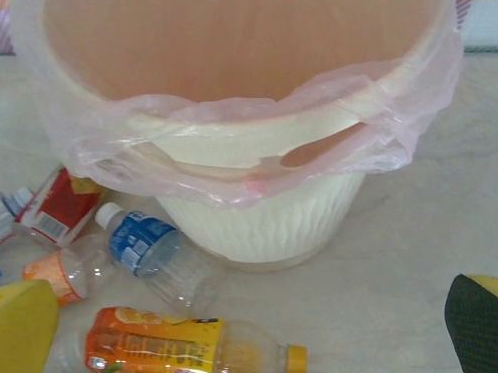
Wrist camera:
Which side of centre would the orange-labelled bottle at x=154, y=344 appear on in a copy of this photo wrongly mirrored left-to-right twice, right or left?

Left

If a horizontal line swept down the image from its top edge, which would it touch first, the orange-labelled bottle at x=154, y=344 or the blue-labelled bottle at x=144, y=244?

The blue-labelled bottle

